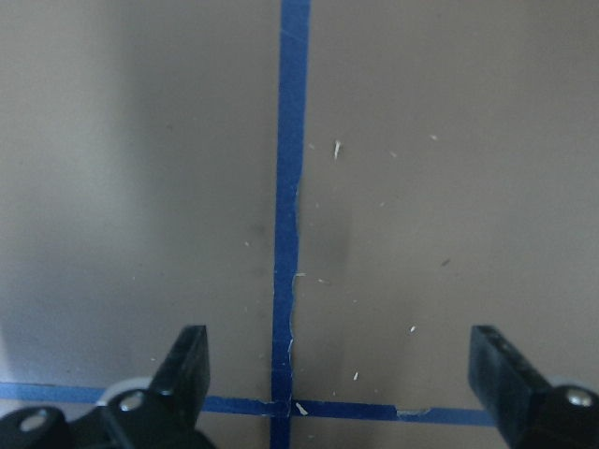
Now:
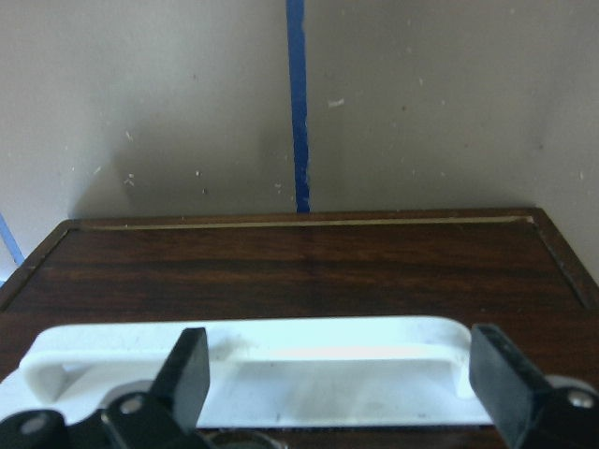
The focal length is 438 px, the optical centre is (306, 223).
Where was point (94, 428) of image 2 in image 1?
on the gripper
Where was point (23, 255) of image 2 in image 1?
out of view
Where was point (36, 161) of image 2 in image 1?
out of view
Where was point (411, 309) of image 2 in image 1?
out of view
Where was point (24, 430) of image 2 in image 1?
on the gripper
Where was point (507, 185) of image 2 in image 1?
out of view
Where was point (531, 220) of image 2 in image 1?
out of view
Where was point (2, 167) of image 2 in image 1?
out of view
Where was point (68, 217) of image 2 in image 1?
out of view
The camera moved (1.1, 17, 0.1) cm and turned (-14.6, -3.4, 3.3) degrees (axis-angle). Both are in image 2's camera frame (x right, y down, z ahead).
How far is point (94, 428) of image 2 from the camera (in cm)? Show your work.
Match in image 1: it moves with the camera, so can't triangulate
Depth by eye: about 9.4 cm
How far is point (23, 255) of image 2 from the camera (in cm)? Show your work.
Match in image 1: out of view, so can't triangulate
Depth by eye: about 36.0 cm
